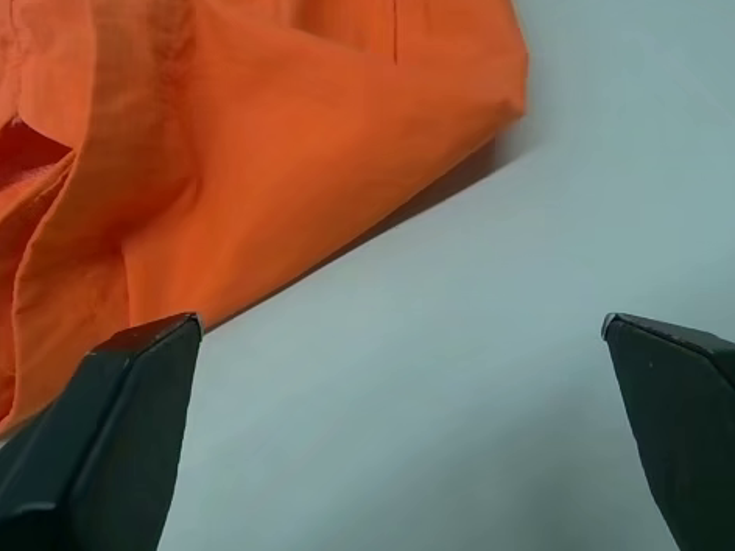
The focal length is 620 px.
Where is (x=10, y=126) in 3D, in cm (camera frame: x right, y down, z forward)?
(-11.8, -4.9, 20.1)

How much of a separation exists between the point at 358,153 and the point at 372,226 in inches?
1.09

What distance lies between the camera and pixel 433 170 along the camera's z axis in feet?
0.595

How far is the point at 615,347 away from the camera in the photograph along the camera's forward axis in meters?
0.100

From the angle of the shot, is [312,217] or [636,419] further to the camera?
[312,217]

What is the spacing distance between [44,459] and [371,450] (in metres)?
0.103

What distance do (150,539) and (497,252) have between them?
0.438ft

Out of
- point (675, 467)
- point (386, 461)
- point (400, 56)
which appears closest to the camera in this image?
point (675, 467)

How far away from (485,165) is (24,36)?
0.525 ft

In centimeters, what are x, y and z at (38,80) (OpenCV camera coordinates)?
(-10.7, -6.4, 19.9)

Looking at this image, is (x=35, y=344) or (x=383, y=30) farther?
(x=383, y=30)

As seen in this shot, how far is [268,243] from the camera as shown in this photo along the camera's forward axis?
17.8cm

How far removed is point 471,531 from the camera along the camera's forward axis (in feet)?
0.444

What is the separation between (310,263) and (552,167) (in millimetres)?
82

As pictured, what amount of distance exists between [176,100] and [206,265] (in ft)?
0.160

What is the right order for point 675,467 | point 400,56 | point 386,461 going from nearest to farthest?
point 675,467 → point 386,461 → point 400,56

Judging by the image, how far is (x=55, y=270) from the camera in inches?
6.54

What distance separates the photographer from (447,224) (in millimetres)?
192

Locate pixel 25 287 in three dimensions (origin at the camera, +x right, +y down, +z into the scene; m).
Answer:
(-0.091, 0.003, 0.160)

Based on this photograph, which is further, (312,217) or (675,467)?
(312,217)

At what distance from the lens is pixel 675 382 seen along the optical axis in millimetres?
83

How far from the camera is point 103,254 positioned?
0.578 feet

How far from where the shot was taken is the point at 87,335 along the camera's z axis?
0.552ft
